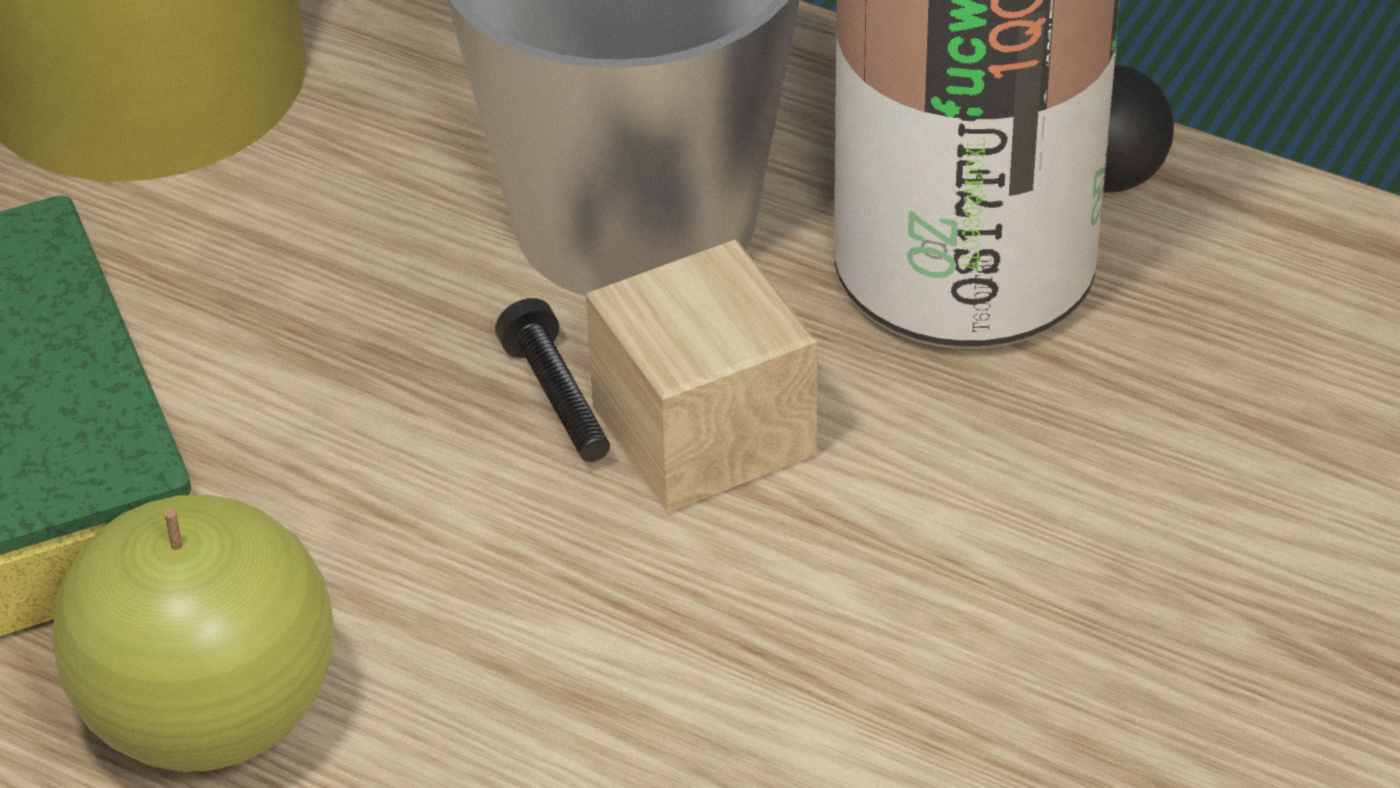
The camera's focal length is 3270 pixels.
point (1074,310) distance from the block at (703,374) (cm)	11.3
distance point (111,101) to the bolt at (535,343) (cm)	13.5
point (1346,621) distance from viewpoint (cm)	74.2
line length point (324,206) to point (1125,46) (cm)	149.4
